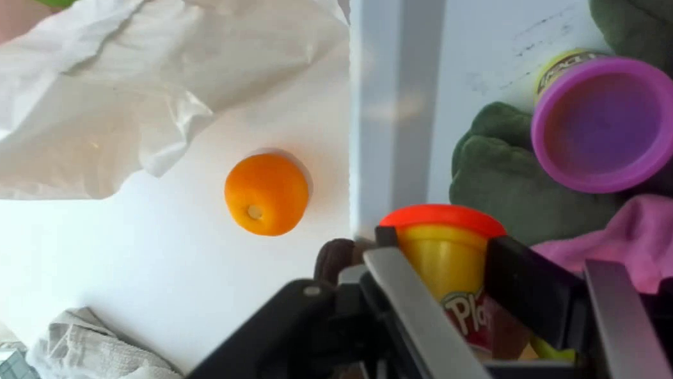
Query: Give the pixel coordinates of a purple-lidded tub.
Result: (x=608, y=125)
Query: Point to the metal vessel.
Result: no metal vessel in view
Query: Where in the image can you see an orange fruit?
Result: (x=267, y=195)
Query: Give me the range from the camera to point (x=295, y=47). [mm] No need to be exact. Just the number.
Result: 220
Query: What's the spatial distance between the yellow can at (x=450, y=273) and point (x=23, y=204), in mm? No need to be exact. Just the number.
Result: 597
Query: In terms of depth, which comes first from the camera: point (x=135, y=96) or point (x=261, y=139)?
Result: point (x=135, y=96)
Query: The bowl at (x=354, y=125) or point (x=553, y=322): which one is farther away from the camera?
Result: not in frame
